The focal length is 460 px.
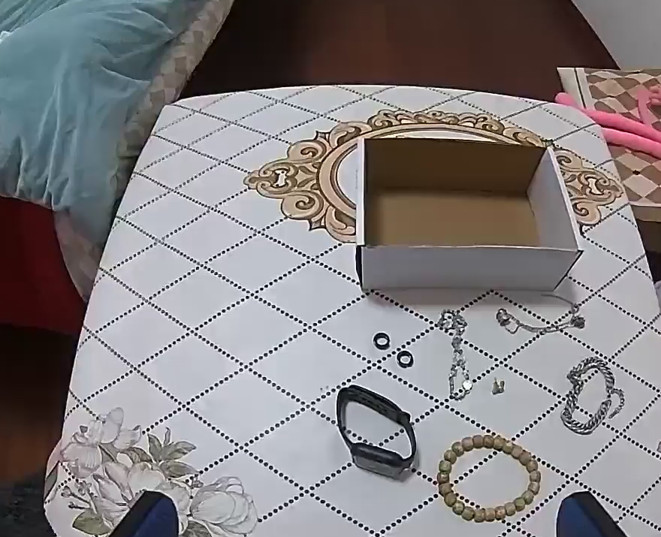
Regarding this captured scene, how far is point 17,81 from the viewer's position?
0.42 metres

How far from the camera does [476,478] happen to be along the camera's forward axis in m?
0.32

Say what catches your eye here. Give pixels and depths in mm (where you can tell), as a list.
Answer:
- wooden bead bracelet (489, 478)
- table (241, 316): 406 mm
- thick silver chain bracelet (590, 396)
- small charm (498, 385): 354 mm
- black wristband (376, 432): 344 mm
- teal duvet (8, 76)

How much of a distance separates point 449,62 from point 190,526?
1414mm

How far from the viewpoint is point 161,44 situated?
1.967ft

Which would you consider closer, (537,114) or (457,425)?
(457,425)

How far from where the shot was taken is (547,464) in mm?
316

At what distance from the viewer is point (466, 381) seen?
35.8 cm

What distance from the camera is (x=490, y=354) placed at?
1.211ft

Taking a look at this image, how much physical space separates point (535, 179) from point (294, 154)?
0.838ft

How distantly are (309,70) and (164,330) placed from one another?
1.14 m

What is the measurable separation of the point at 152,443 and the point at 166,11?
0.61m

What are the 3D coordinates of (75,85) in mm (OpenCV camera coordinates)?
(-287, -221, 439)

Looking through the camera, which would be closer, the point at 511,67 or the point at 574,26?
the point at 511,67

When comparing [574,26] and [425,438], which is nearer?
[425,438]

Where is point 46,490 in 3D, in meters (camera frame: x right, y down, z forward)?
(-0.276, 0.192, 0.340)

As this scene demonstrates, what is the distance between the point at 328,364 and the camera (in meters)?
0.38

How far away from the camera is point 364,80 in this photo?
1.29 metres
